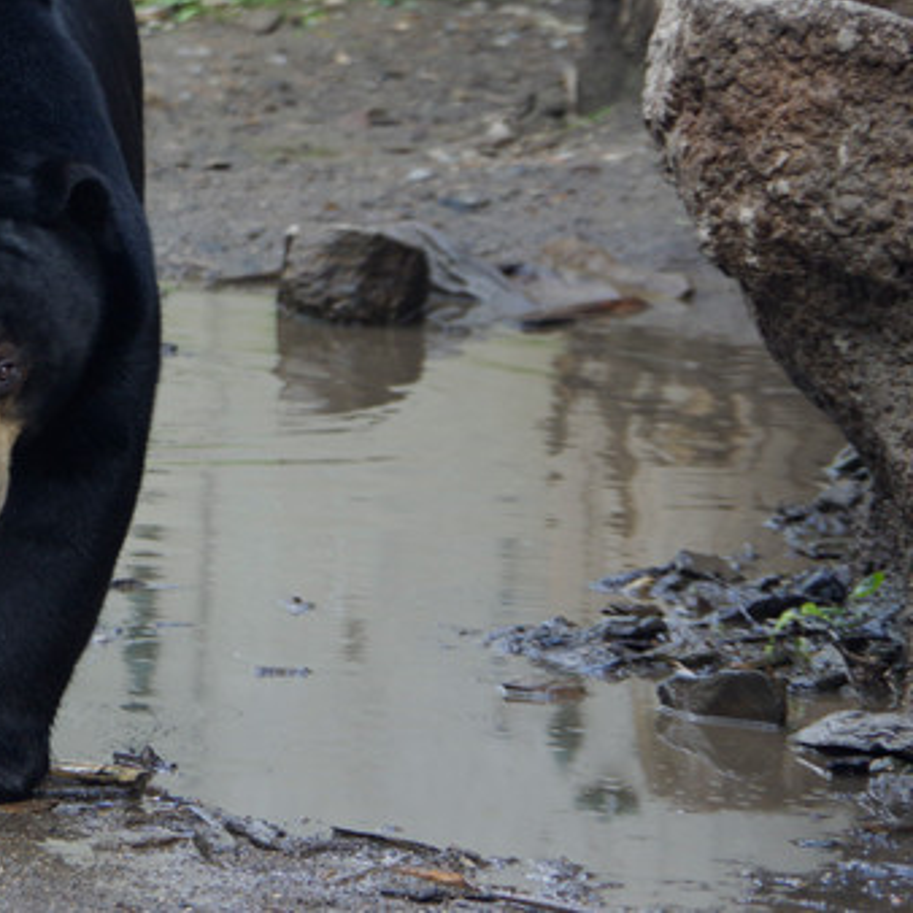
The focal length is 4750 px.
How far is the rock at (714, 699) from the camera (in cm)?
702.0
